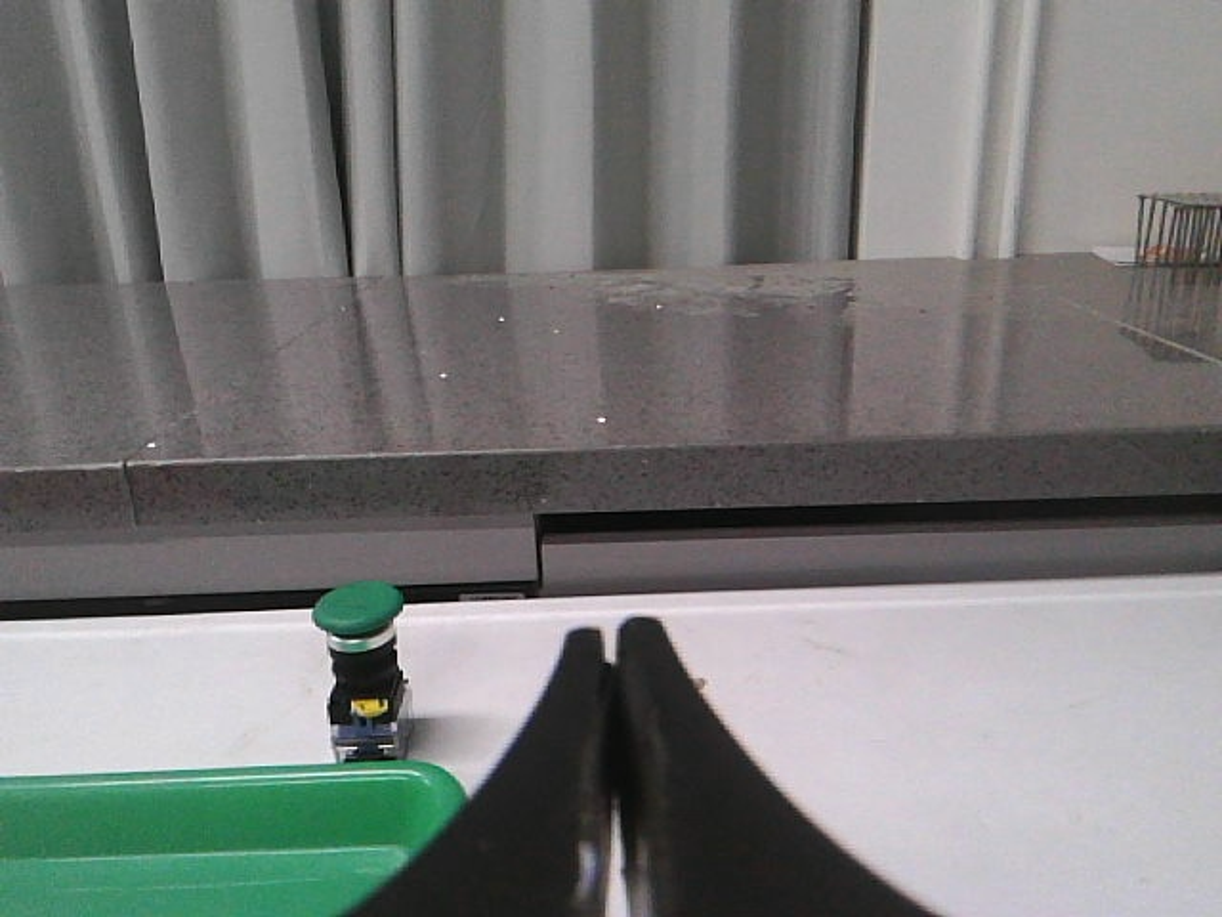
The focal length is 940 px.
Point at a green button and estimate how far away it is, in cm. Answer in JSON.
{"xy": [358, 610], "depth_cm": 40.8}
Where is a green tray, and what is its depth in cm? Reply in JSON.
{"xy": [252, 839], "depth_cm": 38.0}
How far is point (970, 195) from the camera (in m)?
1.074
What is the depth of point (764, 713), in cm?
45.5
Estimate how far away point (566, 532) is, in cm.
57.8
